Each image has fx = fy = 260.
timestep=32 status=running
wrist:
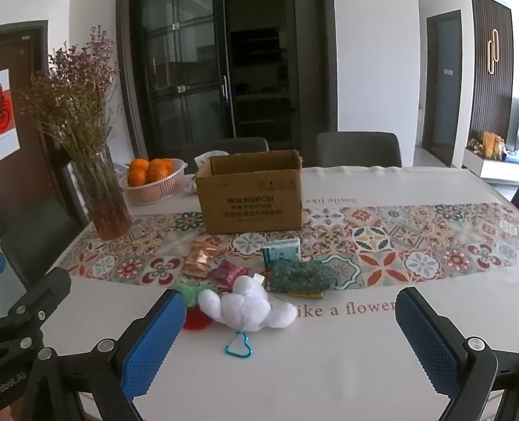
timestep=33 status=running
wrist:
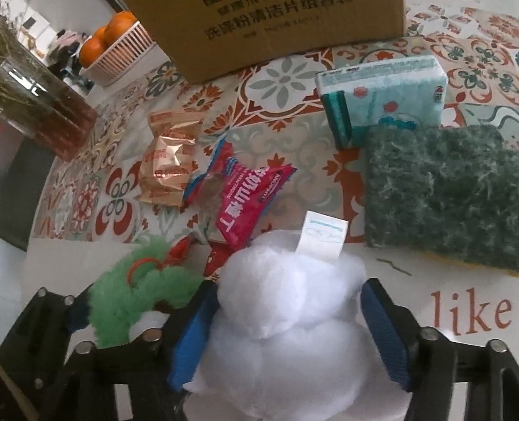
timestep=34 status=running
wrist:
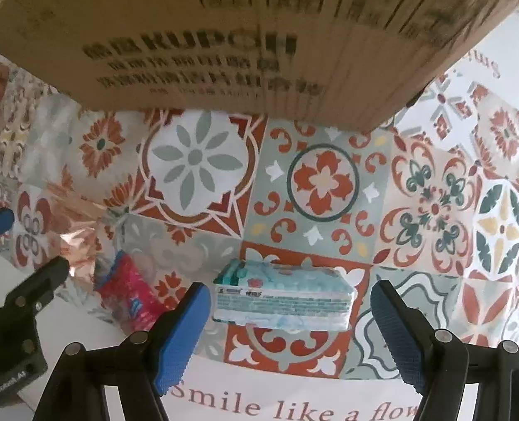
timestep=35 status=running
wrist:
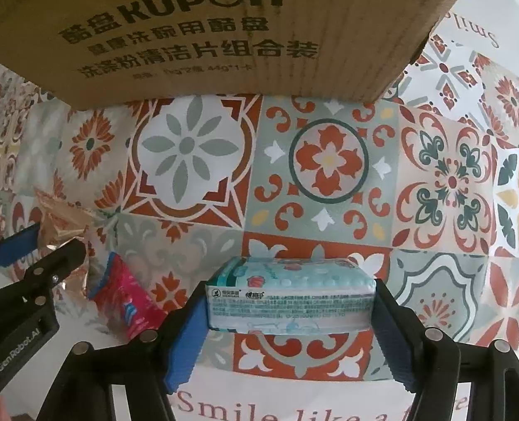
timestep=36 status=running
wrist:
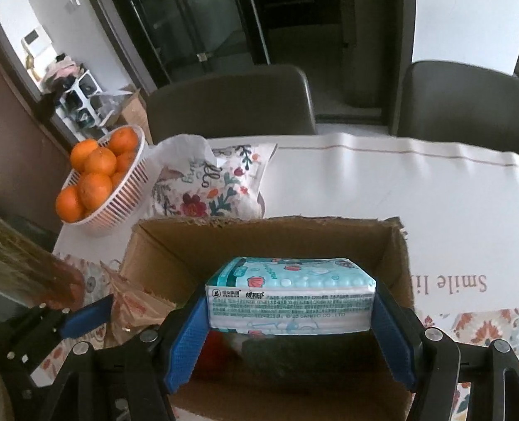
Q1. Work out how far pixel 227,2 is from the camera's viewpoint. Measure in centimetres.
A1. 95.7 cm

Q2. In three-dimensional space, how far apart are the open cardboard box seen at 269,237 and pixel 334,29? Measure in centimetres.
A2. 295.6 cm

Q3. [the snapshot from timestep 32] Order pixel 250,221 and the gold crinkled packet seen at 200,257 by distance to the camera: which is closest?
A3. the gold crinkled packet seen at 200,257

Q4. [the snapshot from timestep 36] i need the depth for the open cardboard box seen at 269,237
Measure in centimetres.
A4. 20.9 cm

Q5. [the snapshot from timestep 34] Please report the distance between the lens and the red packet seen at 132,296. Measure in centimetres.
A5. 15.3 cm

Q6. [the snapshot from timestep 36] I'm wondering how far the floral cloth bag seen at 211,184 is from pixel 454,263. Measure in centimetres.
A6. 35.6 cm

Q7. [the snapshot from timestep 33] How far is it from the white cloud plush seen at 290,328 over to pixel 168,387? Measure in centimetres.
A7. 4.9 cm

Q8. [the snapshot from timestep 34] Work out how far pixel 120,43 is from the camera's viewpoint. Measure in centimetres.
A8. 8.4 cm

